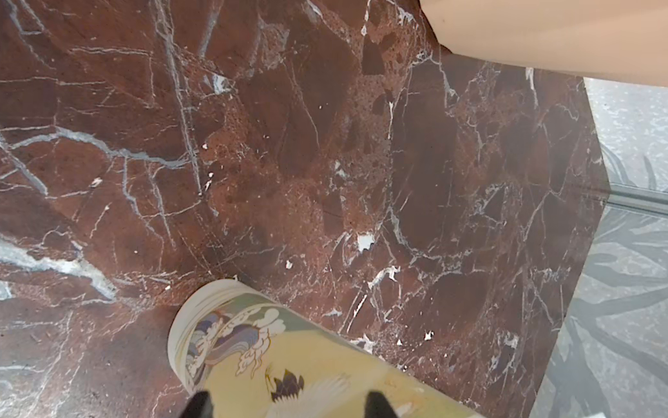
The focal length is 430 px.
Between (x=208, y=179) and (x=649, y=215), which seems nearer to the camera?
(x=208, y=179)

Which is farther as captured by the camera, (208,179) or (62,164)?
(208,179)

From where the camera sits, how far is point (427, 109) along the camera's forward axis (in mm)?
372

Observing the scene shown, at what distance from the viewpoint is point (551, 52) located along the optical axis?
0.949ft

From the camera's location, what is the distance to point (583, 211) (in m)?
0.747

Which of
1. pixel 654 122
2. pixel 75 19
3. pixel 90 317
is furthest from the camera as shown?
pixel 654 122

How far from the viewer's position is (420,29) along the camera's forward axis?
0.342m

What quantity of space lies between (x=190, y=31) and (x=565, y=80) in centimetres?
52.8

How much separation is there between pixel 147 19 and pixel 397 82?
0.198 m

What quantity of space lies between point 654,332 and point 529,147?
45.5 centimetres

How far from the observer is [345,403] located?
165 millimetres

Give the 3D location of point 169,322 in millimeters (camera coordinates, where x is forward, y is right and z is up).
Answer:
(237, -92, -58)

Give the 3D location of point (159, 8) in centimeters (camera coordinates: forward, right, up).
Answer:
(19.3, -8.4, 9.1)

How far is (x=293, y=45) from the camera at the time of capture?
0.255 meters

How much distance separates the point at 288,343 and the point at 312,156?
12.7 cm

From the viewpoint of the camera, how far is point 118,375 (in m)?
0.222

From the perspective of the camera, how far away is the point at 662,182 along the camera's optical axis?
2.655 feet

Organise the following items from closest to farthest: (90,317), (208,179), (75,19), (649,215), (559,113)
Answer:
1. (75,19)
2. (90,317)
3. (208,179)
4. (559,113)
5. (649,215)

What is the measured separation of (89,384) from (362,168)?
215 mm

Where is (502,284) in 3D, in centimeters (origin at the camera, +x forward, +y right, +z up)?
(56.9, 20.2, -8.3)

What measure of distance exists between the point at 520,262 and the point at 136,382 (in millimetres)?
503

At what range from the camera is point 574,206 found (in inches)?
27.87

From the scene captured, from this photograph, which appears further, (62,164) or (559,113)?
(559,113)
